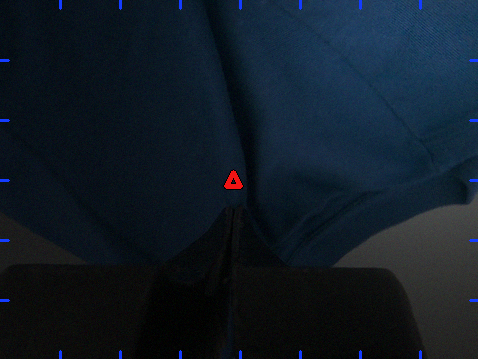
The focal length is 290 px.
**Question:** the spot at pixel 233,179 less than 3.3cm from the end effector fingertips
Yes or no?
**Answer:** Yes.

